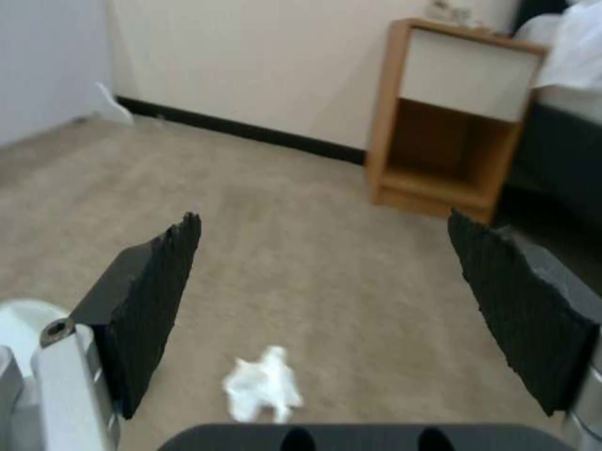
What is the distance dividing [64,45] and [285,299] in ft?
3.47

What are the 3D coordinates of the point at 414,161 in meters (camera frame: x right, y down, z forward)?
(0.445, -0.187, 1.208)

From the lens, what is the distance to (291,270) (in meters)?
0.72

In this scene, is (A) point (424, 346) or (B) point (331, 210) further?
(B) point (331, 210)

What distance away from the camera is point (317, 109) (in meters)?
1.28

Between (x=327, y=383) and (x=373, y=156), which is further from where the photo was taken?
(x=373, y=156)

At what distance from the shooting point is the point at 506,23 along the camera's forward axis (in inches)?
43.59

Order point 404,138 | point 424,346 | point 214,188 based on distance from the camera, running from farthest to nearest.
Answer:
point 404,138 > point 214,188 > point 424,346

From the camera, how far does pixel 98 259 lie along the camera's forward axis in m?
0.64

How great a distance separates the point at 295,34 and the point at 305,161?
0.37 meters

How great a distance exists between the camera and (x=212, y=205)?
2.882ft

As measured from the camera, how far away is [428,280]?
0.77 m

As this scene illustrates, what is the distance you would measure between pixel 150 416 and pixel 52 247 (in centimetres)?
41.8

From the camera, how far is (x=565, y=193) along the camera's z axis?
2.664ft

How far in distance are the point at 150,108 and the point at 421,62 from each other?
3.625 feet

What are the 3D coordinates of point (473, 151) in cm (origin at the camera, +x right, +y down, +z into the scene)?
(64.1, -20.6, 113.5)

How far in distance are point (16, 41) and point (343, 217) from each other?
104.1 cm

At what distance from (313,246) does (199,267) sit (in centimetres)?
29.1

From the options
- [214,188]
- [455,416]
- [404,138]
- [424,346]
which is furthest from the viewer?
[404,138]

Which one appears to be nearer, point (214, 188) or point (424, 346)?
point (424, 346)

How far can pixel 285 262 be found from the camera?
733 millimetres

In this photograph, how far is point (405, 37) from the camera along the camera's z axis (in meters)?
0.88

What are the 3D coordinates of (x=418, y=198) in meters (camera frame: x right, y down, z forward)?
(0.397, -0.066, 1.038)
